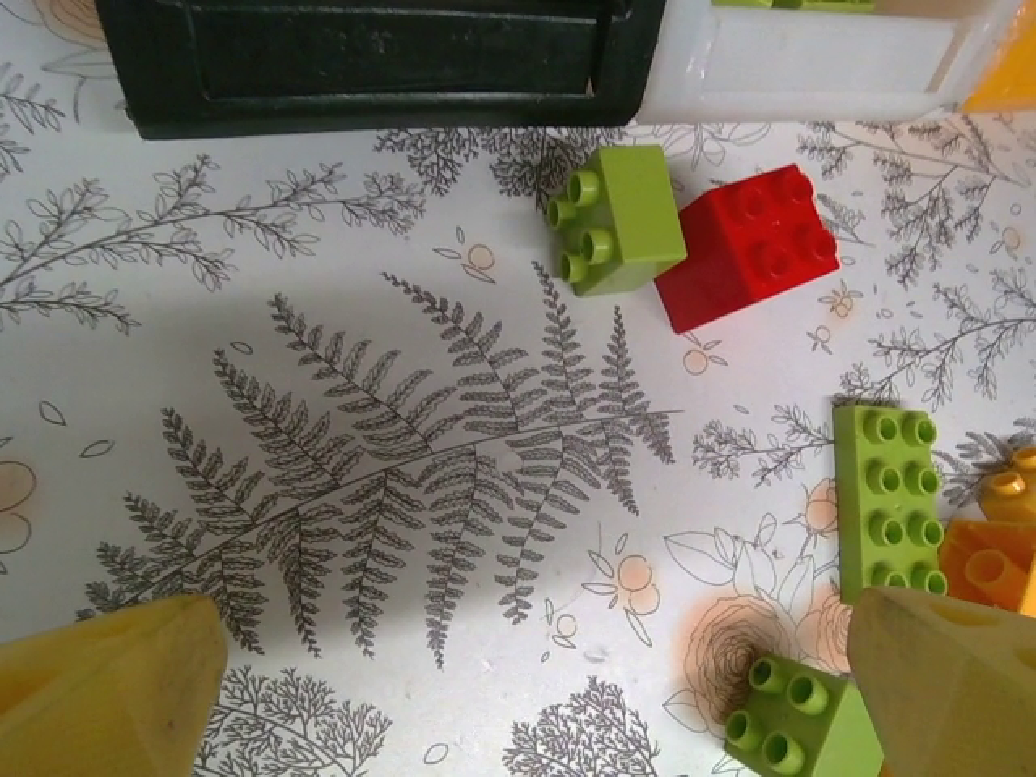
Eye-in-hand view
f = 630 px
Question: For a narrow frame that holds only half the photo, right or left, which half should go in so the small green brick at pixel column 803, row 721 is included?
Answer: right

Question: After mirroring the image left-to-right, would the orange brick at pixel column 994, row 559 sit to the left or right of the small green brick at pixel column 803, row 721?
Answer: left

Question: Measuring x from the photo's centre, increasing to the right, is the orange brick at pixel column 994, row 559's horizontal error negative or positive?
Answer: positive

